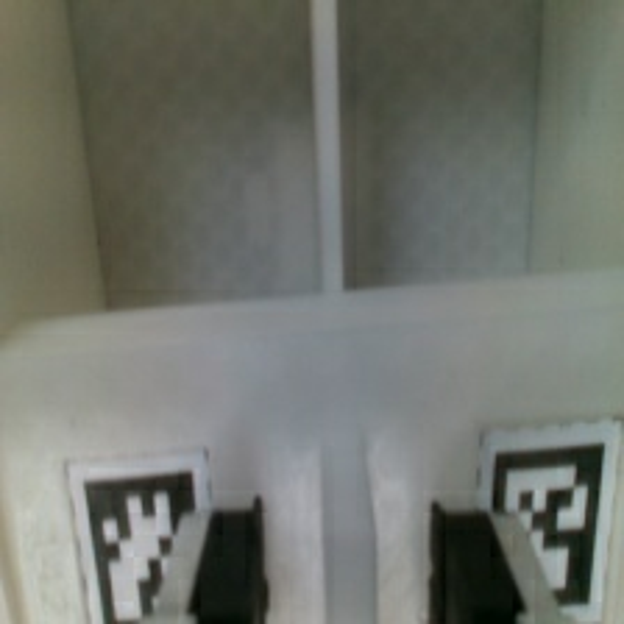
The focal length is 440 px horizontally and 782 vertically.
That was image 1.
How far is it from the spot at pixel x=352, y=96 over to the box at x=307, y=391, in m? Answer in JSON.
{"estimate_m": 0.063}
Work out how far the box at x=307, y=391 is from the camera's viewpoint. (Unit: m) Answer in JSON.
{"estimate_m": 0.073}
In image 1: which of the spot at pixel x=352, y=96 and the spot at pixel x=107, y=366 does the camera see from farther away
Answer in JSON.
{"estimate": "spot at pixel x=352, y=96"}
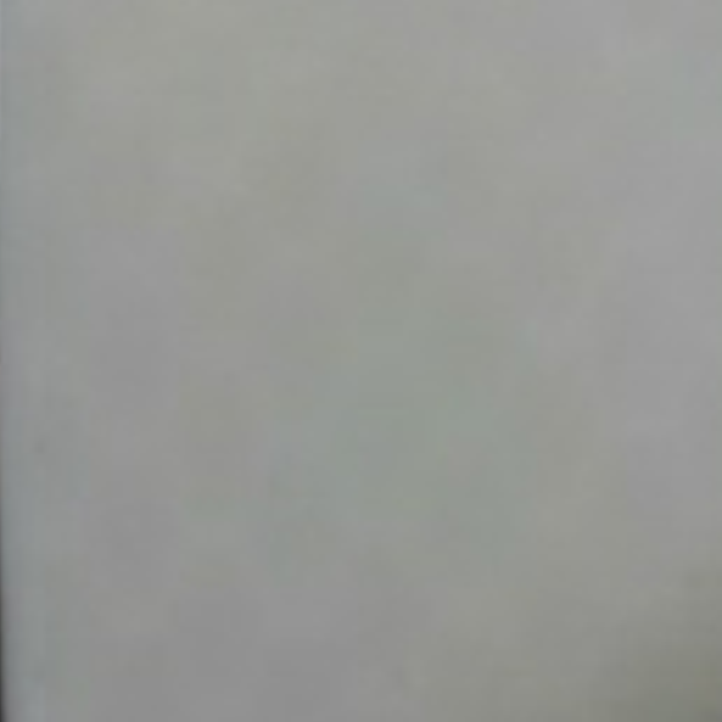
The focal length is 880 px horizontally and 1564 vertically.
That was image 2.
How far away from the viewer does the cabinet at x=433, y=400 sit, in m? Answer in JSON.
{"estimate_m": 0.063}
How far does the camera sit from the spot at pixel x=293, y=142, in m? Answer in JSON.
{"estimate_m": 0.062}
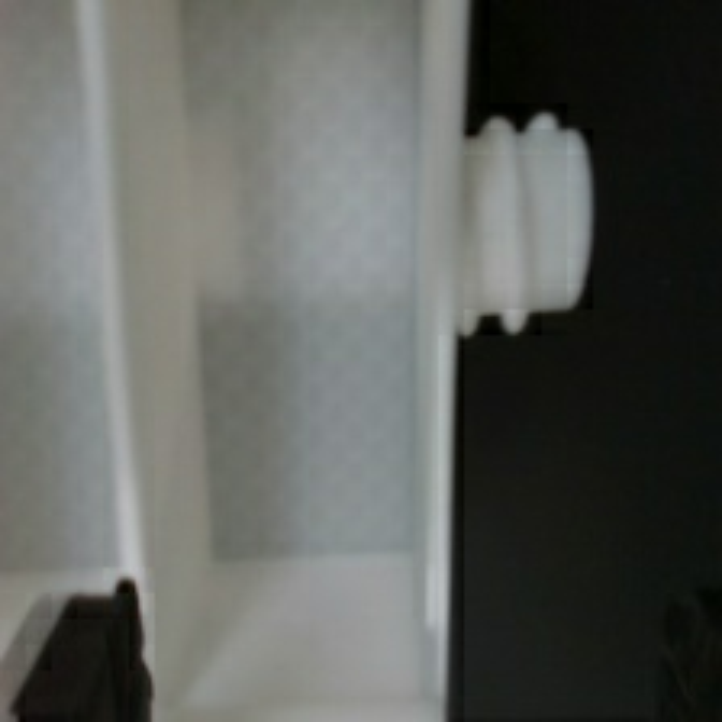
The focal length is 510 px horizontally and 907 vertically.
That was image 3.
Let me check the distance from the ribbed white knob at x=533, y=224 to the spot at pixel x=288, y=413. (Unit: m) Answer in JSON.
{"estimate_m": 0.074}
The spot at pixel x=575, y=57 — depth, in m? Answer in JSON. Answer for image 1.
{"estimate_m": 0.119}
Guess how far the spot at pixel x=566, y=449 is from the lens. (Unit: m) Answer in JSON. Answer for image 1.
{"estimate_m": 0.075}
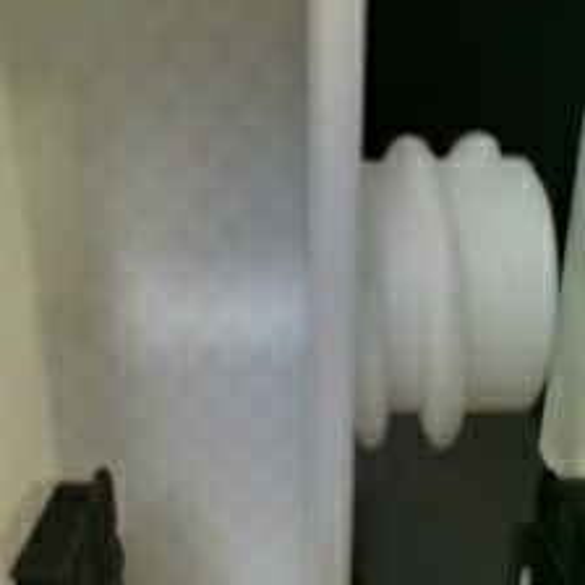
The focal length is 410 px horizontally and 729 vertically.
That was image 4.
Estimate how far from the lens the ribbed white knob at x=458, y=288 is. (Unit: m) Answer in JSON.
{"estimate_m": 0.049}
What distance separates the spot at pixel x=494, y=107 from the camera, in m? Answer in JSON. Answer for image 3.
{"estimate_m": 0.129}
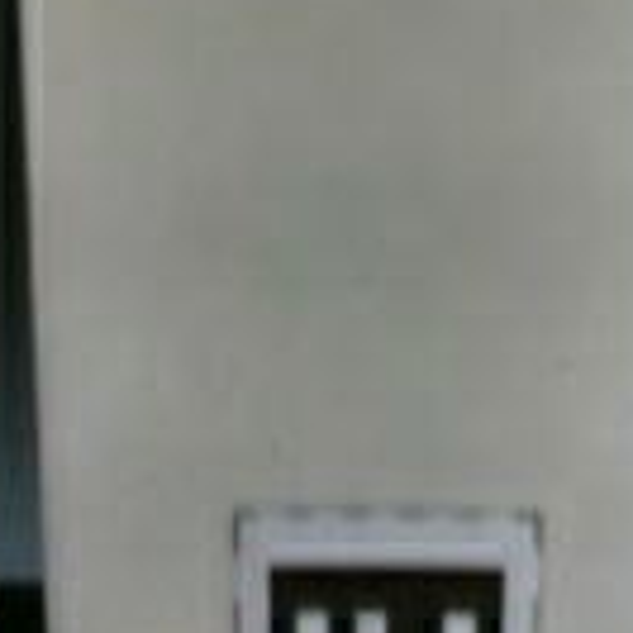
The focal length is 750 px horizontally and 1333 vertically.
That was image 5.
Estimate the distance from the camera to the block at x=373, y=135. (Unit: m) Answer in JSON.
{"estimate_m": 0.063}
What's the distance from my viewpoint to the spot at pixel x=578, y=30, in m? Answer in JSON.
{"estimate_m": 0.062}
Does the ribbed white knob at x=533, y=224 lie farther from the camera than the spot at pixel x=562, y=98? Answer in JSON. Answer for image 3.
{"estimate": false}
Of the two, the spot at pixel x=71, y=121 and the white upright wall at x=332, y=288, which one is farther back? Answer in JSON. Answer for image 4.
{"estimate": "spot at pixel x=71, y=121"}
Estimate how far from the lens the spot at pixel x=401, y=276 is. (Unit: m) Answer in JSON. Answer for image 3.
{"estimate_m": 0.135}
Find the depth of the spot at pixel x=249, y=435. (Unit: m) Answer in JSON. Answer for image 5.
{"estimate_m": 0.067}
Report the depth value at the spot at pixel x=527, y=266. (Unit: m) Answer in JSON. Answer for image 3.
{"estimate_m": 0.096}
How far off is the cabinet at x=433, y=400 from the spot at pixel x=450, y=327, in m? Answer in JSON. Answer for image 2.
{"estimate_m": 0.003}
